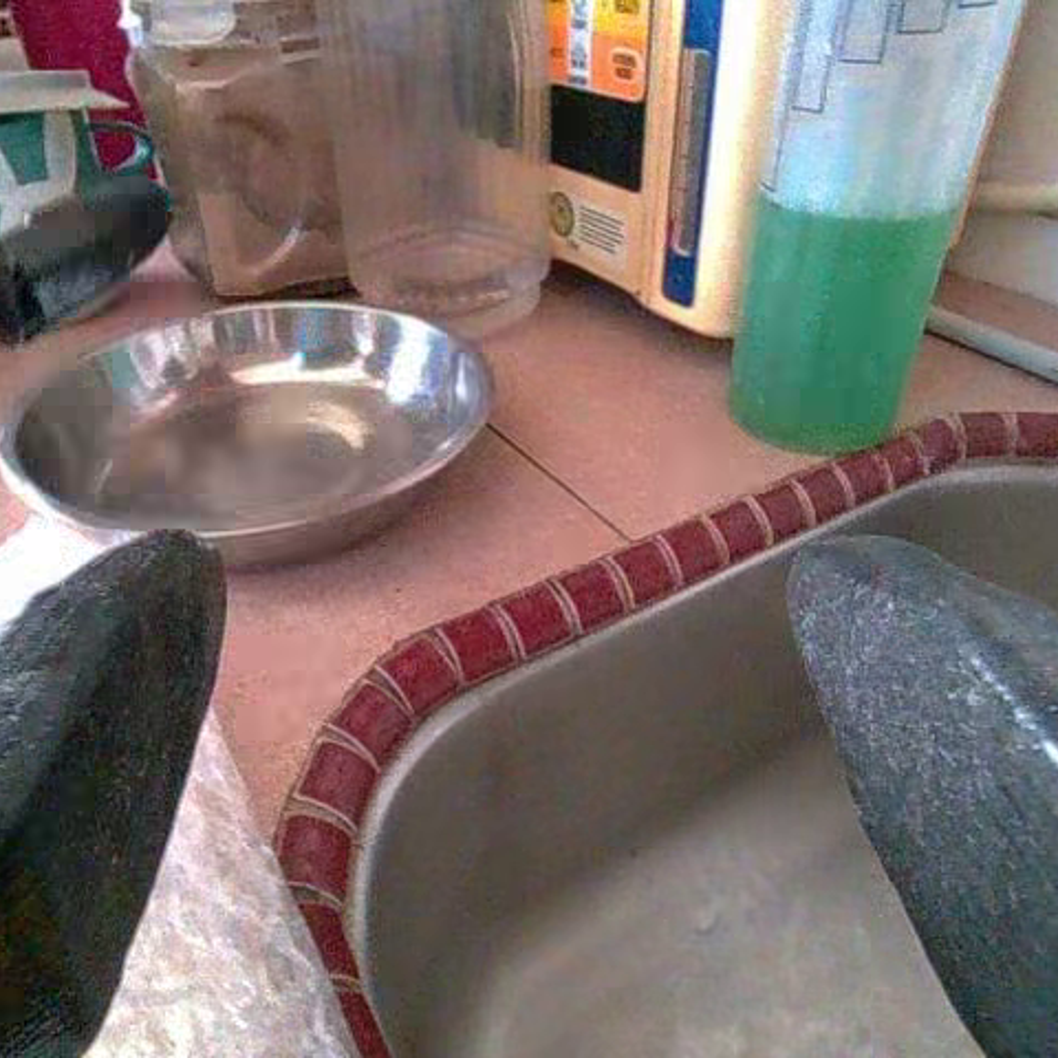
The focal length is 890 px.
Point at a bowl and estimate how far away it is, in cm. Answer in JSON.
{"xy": [250, 419], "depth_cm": 35.3}
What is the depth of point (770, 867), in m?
0.35
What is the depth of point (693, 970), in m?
0.32
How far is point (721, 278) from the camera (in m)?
0.33
